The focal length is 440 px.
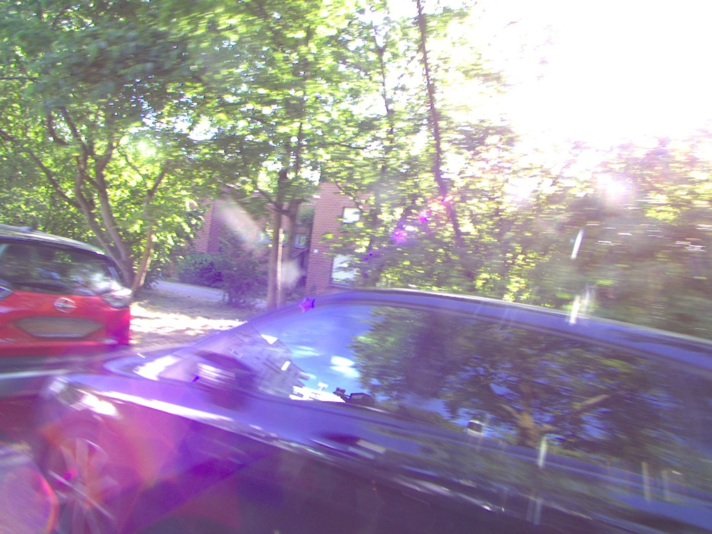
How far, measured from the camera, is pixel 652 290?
3.81 m

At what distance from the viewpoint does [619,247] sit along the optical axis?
4.34 metres

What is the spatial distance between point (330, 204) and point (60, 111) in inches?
727

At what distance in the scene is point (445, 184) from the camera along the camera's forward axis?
694cm

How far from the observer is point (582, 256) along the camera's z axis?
15.4 feet

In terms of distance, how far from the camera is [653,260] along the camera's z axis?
160 inches

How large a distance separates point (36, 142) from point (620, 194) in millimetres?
15473

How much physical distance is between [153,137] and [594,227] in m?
5.40

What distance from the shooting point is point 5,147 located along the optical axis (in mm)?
12426

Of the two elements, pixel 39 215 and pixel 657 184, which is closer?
pixel 657 184

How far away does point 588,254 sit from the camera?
4.43 metres

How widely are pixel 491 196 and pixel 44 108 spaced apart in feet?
24.7

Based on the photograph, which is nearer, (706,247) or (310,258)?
(706,247)

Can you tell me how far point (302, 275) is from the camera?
24.2m

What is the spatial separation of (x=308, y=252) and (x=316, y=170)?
59.5ft

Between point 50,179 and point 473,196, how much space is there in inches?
416

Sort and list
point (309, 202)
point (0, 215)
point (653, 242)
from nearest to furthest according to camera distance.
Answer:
point (653, 242) < point (309, 202) < point (0, 215)

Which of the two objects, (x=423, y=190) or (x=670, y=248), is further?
(x=423, y=190)

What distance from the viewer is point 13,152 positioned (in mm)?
11940

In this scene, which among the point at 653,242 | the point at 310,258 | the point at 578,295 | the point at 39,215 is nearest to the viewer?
the point at 653,242

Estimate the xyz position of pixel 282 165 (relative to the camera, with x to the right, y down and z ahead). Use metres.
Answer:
(-0.99, -1.30, 5.88)

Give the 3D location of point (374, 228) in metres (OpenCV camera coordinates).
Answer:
(0.41, -0.87, 10.43)

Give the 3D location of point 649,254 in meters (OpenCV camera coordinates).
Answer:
(2.62, -0.10, 4.05)
